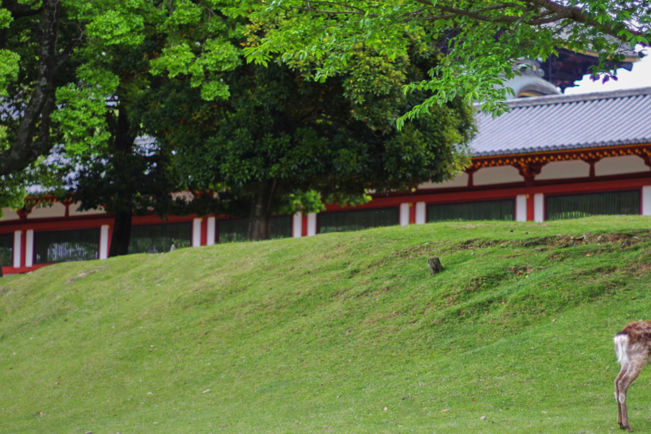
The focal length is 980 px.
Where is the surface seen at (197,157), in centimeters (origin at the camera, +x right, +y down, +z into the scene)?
(-352, -165, 2767)

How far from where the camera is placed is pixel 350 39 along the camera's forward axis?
16.3 m

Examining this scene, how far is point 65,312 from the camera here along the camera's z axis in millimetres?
21807

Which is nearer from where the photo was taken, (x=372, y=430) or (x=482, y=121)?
(x=372, y=430)

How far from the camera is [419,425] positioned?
11335 mm

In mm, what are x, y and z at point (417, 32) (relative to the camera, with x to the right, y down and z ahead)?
(1570, -3128, 16727)

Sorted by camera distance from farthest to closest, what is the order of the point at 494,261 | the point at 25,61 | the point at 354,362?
the point at 25,61 > the point at 494,261 > the point at 354,362

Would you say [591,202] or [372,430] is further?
[591,202]

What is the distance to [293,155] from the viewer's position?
87.6ft

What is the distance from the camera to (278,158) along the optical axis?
88.1 feet

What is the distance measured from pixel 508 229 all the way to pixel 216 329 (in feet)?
24.3

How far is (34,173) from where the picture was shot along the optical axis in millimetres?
33567

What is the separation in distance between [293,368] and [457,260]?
5.00 m

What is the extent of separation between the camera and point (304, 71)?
2517 centimetres

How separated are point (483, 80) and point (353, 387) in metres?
4.92

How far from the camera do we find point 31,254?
43.7 metres

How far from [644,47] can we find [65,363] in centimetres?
1152

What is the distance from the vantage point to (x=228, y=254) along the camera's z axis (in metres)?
23.9

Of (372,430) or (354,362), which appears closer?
(372,430)

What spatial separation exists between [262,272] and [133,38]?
291 inches

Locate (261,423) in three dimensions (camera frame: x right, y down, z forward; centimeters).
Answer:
(-81, 263, 1249)

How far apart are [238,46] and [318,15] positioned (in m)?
11.0

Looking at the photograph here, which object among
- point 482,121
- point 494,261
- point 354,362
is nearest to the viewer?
point 354,362
